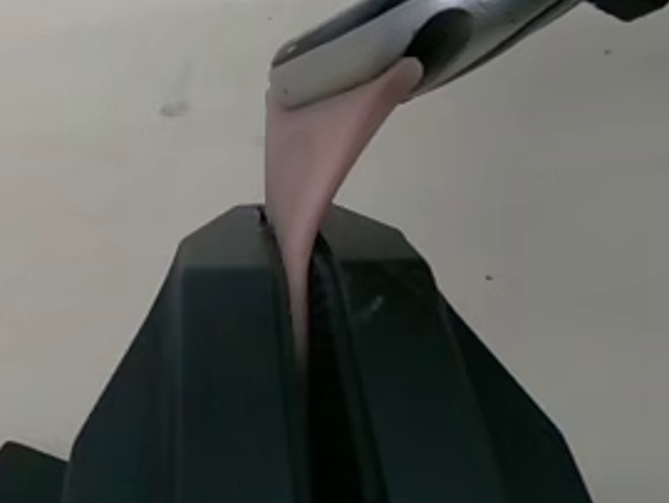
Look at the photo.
Of point (120, 112) and point (504, 23), is the latter farther from the camera?
No
What distance is point (112, 231) from the camera at? Measure in meters.
0.264
I want to know how far point (268, 231) is from point (139, 184). Measure in meters.
0.198
